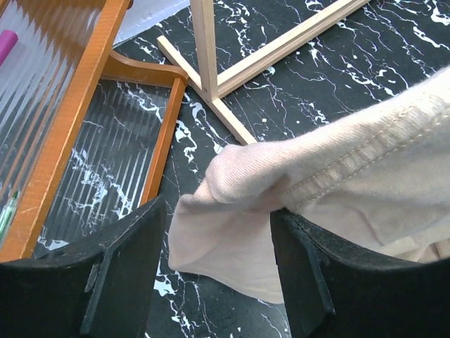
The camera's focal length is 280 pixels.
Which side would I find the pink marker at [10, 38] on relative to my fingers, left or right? left
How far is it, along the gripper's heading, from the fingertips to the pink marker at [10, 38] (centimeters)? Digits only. 17.7
